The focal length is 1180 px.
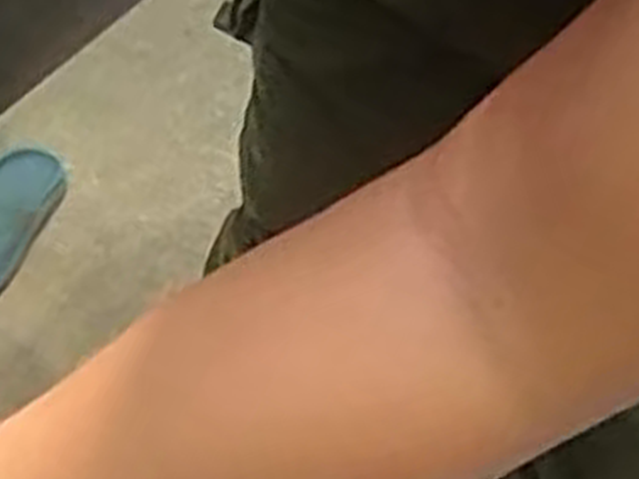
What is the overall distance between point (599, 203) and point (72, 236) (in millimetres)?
1163

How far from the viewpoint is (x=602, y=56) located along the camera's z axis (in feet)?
0.846

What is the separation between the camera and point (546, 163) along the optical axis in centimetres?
27.3

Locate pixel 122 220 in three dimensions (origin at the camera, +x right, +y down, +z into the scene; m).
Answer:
(-0.236, -0.023, 1.402)

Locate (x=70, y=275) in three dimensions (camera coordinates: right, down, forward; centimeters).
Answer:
(-28.6, 4.0, 133.1)

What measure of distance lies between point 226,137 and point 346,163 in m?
0.899

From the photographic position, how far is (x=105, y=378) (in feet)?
1.161

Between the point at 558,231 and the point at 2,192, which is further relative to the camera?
the point at 2,192

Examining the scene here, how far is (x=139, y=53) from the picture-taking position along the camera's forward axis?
1.629m

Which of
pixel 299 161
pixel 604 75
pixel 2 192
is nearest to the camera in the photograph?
pixel 604 75

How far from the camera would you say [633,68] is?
0.247m

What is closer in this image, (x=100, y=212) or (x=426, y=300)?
(x=426, y=300)

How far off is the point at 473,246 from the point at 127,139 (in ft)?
4.168

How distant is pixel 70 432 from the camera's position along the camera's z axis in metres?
0.352

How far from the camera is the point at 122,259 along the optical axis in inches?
53.71

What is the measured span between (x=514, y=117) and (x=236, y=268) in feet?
0.334

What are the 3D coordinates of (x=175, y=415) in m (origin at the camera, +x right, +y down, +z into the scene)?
(-0.041, 0.050, 0.328)

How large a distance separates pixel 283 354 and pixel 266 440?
24 millimetres

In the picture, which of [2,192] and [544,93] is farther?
[2,192]

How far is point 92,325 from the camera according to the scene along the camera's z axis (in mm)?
1306

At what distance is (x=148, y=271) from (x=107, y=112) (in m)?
0.289

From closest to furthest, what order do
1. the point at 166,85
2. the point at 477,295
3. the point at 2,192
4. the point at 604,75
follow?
1. the point at 604,75
2. the point at 477,295
3. the point at 2,192
4. the point at 166,85

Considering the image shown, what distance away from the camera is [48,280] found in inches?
51.95
